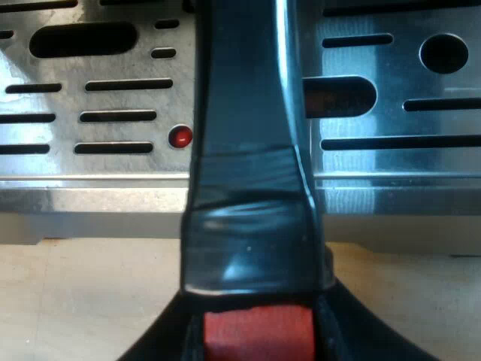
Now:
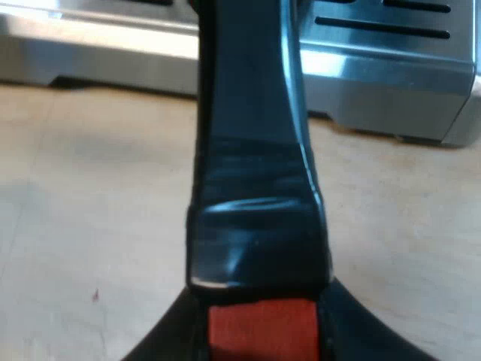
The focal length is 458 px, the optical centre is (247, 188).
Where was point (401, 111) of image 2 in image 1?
[449, 237]
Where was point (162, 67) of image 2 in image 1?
[150, 224]
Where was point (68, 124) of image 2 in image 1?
[67, 278]
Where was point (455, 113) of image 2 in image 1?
out of view
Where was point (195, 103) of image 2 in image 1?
hidden
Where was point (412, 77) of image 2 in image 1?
[457, 203]
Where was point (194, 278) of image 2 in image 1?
on the gripper
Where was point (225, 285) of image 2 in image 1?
moved
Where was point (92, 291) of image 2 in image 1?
out of view
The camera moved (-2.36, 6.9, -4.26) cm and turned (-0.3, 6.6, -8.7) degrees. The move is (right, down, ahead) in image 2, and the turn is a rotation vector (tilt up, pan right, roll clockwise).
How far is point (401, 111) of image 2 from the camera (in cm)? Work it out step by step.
Same point in image 1: (449, 237)
Lens distortion: small
Without the rotation = (449, 237) rotated by (0.3, -6.6, 8.7) degrees = (380, 257)
Shift in y = 257 - 111 = 146 px
Pixels from centre = 257 - 188 = 69 px
Depth = (focal length · move down - pixels from centre · move ahead) / shift = (458 · 6.9 - 69 · (-4.26)) / 146 = (3160.2 - (-293.94)) / 146 = 3454.14 / 146 = 23.7 cm
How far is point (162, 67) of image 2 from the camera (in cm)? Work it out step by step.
Same point in image 1: (150, 224)
Lens distortion: small
Without the rotation = (150, 224) rotated by (0.3, -6.6, 8.7) degrees = (89, 203)
Shift in y = 203 - 67 = 136 px
Pixels from centre = 203 - 188 = 15 px
Depth = (focal length · move down - pixels from centre · move ahead) / shift = (458 · 6.9 - 15 · (-4.26)) / 136 = (3160.2 - (-63.9)) / 136 = 3224.1 / 136 = 23.7 cm
